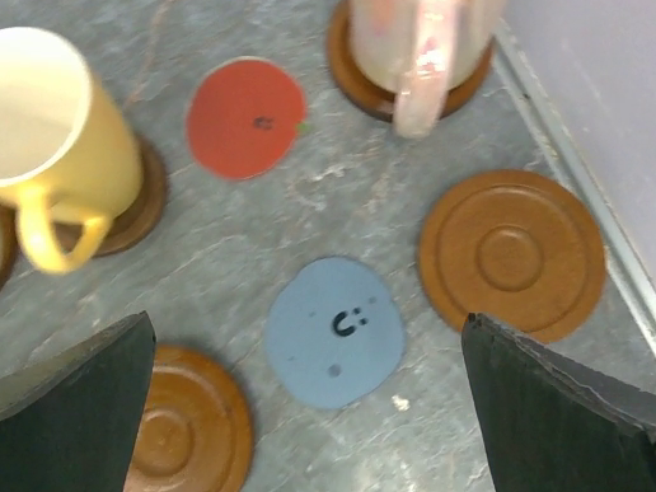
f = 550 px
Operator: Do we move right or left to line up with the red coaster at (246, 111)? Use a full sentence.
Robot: For alignment with the red coaster at (246, 111), the direction of travel is left.
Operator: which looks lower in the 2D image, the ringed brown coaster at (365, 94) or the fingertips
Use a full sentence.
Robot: In the 2D image, the fingertips appear lower than the ringed brown coaster at (365, 94).
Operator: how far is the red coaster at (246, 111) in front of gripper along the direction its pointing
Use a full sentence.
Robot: The gripper's remaining advance to be level with the red coaster at (246, 111) is 22.7 cm.
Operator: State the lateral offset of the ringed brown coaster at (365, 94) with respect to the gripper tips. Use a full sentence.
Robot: Centering the tool tip on the ringed brown coaster at (365, 94) calls for a sideways translation of 3.5 cm to the right.
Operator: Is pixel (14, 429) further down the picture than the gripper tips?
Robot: Yes.
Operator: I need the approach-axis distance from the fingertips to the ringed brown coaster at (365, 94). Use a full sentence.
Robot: Along the gripper's pointing direction, the ringed brown coaster at (365, 94) lies ahead of the fingertips by 22.4 cm.
